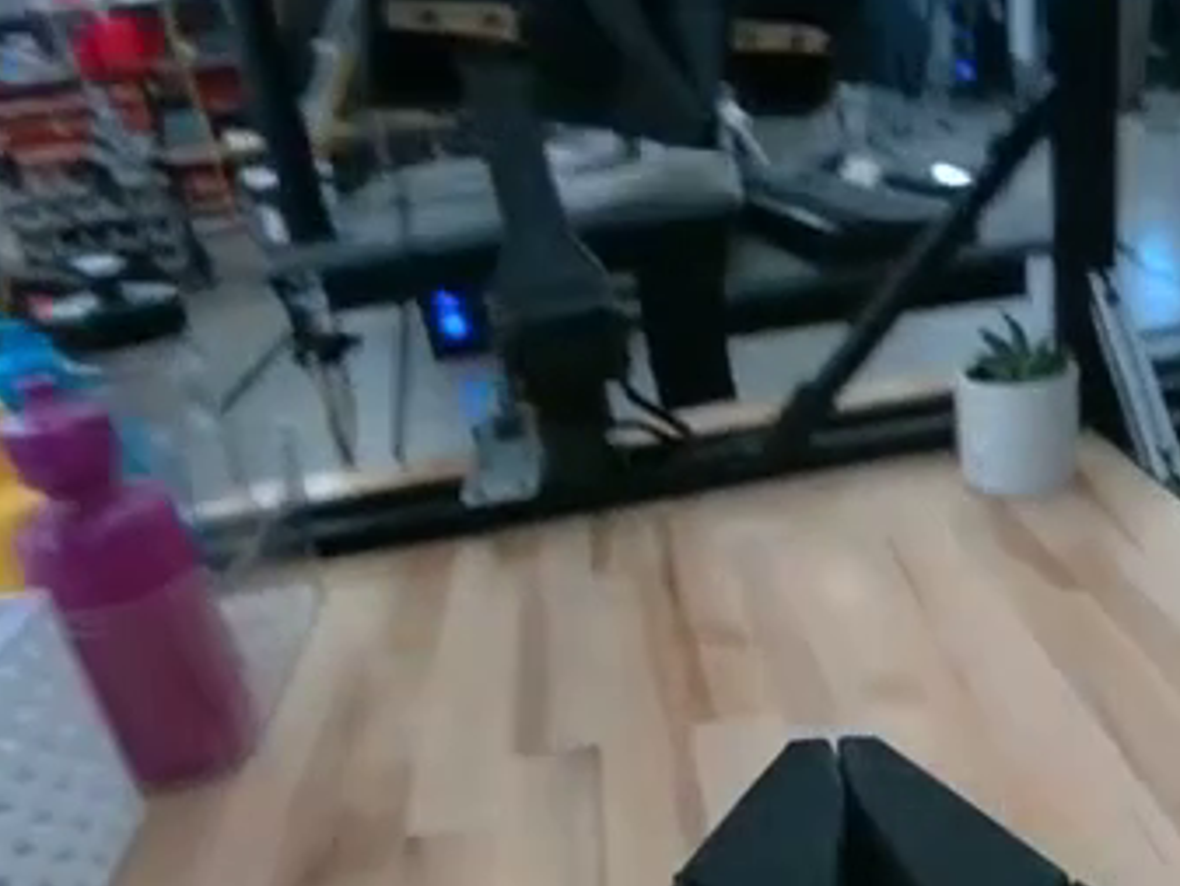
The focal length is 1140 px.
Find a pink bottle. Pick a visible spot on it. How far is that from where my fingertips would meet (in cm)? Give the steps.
Where the fingertips would meet: at (839, 780), depth ≈ 11.0 cm
Pink bottle: at (106, 551), depth ≈ 49.2 cm
Forward = object depth - fingertip depth = 49.2 - 11.0 = 38.2 cm
Right of the fingertips ≈ -28.4 cm
Down from the fingertips ≈ -3.2 cm
Total distance = √(forward² + right² + down²) = √(38.2² + (-28.4)² + (-3.2)²) = 47.7 cm
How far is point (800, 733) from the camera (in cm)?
52.5
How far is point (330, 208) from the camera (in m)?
1.126
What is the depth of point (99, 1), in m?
4.148
